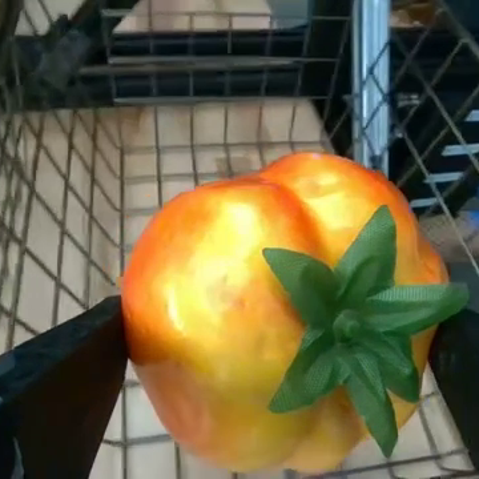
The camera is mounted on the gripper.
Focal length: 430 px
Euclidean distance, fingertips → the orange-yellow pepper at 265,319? About 2.8 centimeters straight-line.
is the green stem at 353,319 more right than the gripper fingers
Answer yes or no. yes
